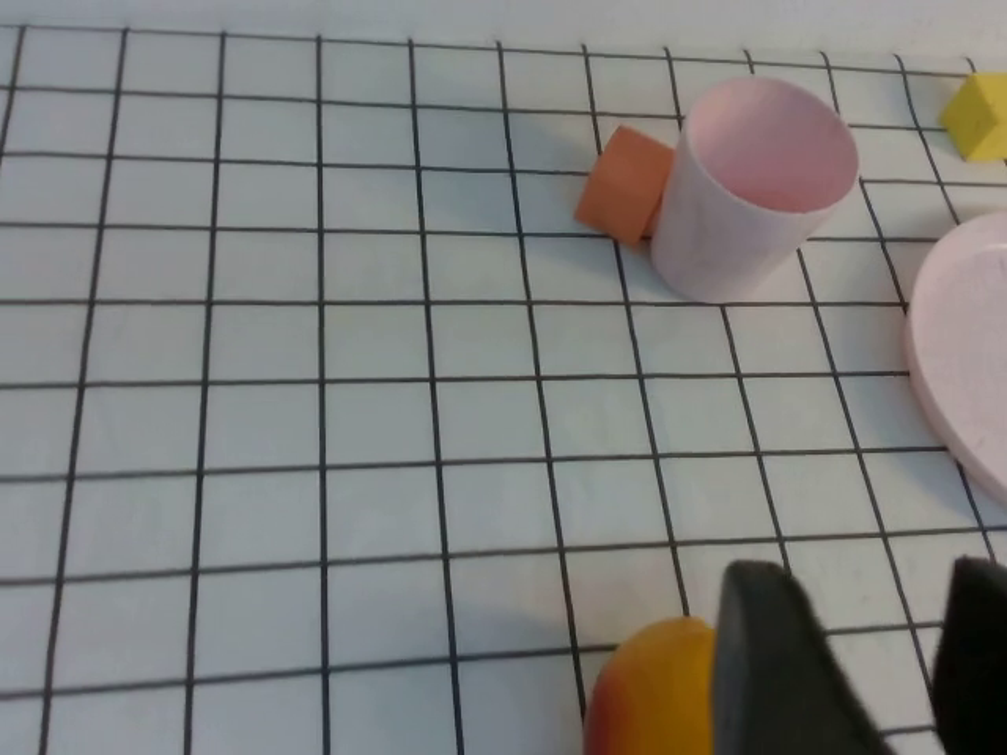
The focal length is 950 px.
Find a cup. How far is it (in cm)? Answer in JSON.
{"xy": [767, 165], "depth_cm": 46.5}
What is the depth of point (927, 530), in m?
0.428
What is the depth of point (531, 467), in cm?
39.9
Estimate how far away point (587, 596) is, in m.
0.377
